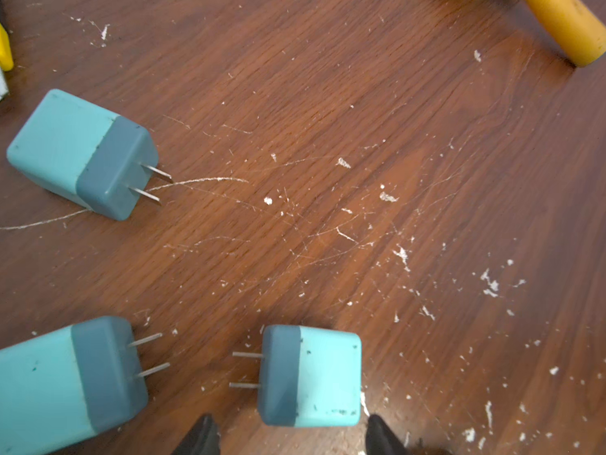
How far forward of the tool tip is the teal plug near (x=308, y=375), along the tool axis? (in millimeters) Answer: It's 25 mm.
